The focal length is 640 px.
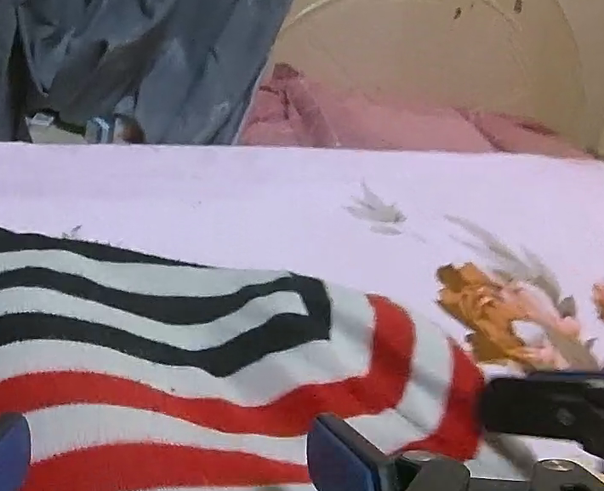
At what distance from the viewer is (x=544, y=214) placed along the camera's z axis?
59.9cm

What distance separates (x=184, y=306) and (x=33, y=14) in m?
1.200

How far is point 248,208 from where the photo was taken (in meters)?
0.430

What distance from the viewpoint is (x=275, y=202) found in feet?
1.474

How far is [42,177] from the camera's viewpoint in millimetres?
382

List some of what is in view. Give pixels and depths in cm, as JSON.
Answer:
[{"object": "small striped garment", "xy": [138, 356], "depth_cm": 21.5}]

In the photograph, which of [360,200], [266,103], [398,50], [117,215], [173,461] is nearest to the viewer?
[173,461]

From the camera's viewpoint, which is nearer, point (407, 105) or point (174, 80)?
point (174, 80)

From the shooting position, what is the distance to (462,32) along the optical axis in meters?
1.894

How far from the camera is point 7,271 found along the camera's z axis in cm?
23.3

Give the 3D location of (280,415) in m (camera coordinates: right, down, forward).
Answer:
(-0.007, 0.060, 0.222)

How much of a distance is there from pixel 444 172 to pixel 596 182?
270 mm

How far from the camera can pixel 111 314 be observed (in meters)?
0.234

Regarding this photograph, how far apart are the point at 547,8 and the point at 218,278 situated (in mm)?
2144

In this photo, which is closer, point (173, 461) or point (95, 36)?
point (173, 461)

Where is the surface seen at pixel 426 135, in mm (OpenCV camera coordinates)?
(349, -299, 1722)

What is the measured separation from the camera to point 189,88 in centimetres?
141.3

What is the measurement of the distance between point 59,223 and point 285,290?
5.65 inches
